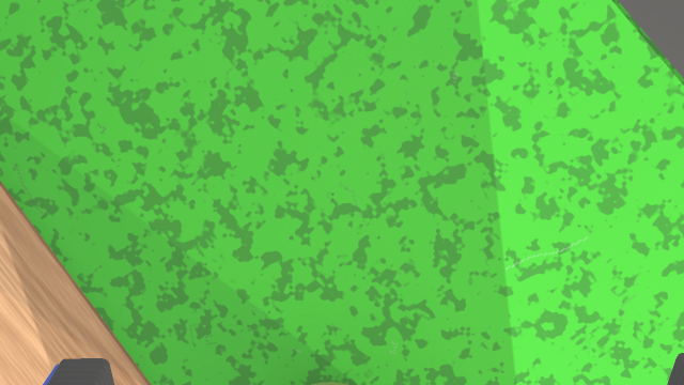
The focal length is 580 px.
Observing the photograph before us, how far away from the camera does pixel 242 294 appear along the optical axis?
0.174 m

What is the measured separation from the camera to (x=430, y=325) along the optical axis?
0.566ft

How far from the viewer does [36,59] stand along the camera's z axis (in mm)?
167

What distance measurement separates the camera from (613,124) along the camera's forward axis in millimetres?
162

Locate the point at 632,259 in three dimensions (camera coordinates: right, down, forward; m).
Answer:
(0.083, 0.019, 0.167)

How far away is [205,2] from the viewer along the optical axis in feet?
0.531

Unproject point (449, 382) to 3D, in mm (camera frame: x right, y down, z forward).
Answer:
(32, 57, 175)

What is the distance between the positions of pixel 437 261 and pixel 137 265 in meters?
0.089

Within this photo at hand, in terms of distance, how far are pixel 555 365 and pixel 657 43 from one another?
0.803 meters

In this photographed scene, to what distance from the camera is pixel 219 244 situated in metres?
0.172

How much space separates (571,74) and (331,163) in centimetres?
7.0

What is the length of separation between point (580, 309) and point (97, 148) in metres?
0.148

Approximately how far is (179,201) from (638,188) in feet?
0.430

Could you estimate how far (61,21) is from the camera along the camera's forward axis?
16.5 centimetres

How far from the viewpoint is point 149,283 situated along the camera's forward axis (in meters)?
0.175

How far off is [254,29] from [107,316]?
0.096 m

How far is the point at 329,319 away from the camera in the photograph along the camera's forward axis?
0.174 m

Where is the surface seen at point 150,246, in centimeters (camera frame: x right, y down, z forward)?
(-5.7, 1.6, 17.3)
